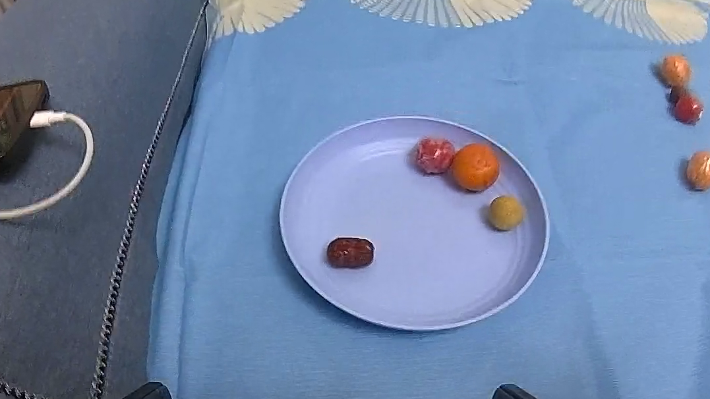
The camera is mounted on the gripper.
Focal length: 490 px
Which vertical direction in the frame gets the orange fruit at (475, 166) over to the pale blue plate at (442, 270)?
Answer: down
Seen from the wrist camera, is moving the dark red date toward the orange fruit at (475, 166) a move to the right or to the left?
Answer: right
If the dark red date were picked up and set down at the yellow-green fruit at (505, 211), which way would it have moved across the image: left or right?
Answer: right
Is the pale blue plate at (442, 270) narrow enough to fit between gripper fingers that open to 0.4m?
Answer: Yes.
